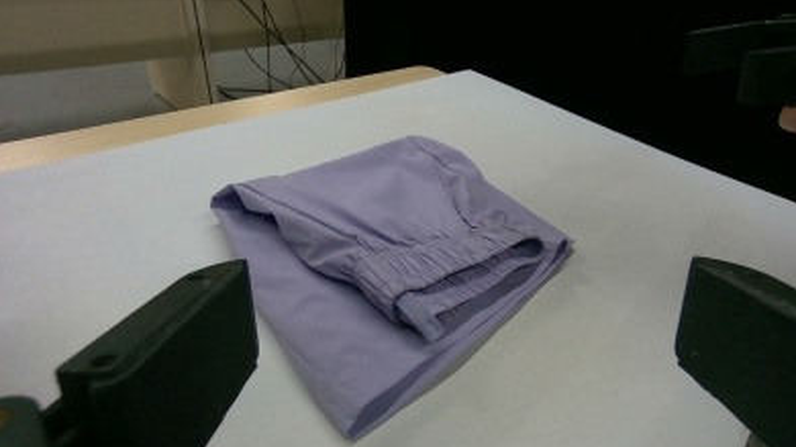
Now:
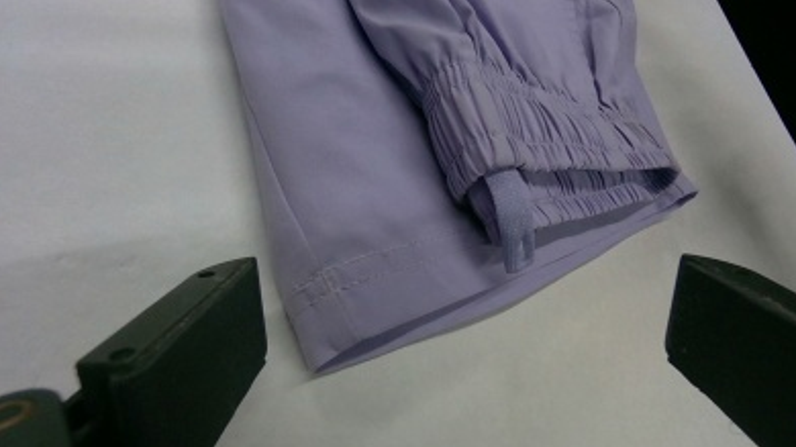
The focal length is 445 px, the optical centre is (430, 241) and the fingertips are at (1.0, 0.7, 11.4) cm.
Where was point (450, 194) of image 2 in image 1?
[391, 321]
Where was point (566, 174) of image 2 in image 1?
[455, 277]
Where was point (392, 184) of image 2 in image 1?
[356, 331]
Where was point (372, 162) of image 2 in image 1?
[342, 326]
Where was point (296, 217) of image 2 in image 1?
[312, 367]
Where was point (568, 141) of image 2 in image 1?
[441, 262]
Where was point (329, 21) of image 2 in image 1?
[297, 274]
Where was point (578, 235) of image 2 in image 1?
[493, 304]
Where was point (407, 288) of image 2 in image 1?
[379, 375]
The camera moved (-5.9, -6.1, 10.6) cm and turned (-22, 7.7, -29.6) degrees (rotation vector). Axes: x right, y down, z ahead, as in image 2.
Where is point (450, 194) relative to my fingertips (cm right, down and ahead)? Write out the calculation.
Same point in image 1: (391, 321)
Lens distortion: small
With the camera's turn undone = (391, 321) rotated by (22, -7.7, 29.6) degrees = (339, 108)
Disparity in x = 339 - 450 = -111 px
Pixels from centre = 339 - 430 = -91 px
Depth = (focal length × move right - pixels from centre × move ahead) / disparity = (445 × (-5.9) - (-91) × 10.6) / (-111) = (-2625.5 - (-964.6)) / (-111) = -1660.9 / (-111) = 15.0 cm
Right of the camera = (x - centre x) × depth / focal length = (450 - 430) × 15.0 / 445 = 0.7 cm
Down from the camera = (y - centre y) × depth / focal length = (194 - 241) × 15.0 / 445 = -1.6 cm
From the fingertips = (right, down, depth) - fingertips = (0.7, -1.6, 15.0) - (1.0, 0.7, 11.4) = (-0.3, -2.3, 3.6) cm
Between the fingers? no
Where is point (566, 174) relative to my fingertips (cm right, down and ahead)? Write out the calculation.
Same point in image 1: (455, 277)
Lens distortion: small
With the camera's turn undone = (455, 277) rotated by (22, -7.7, 29.6) degrees = (420, 102)
Disparity in x = 420 - 566 = -146 px
Pixels from centre = 420 - 430 = -10 px
Depth = (focal length × move right - pixels from centre × move ahead) / disparity = (445 × (-5.9) - (-10) × 10.6) / (-146) = (-2625.5 - (-106)) / (-146) = -2519.5 / (-146) = 17.3 cm
Right of the camera = (x - centre x) × depth / focal length = (566 - 430) × 17.3 / 445 = 5.3 cm
Down from the camera = (y - centre y) × depth / focal length = (174 - 241) × 17.3 / 445 = -2.6 cm
From the fingertips = (right, down, depth) - fingertips = (5.3, -2.6, 17.3) - (1.0, 0.7, 11.4) = (4.3, -3.3, 5.9) cm
Between the fingers? no
